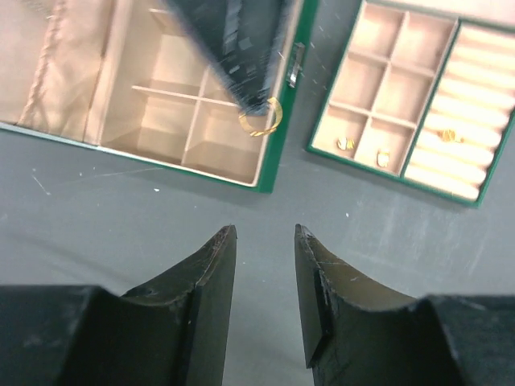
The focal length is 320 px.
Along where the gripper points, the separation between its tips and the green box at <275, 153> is 140 millimetres.
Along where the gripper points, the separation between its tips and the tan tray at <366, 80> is 197 millimetres.
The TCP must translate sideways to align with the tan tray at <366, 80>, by 98 millimetres to the right.
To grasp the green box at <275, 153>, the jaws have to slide right.
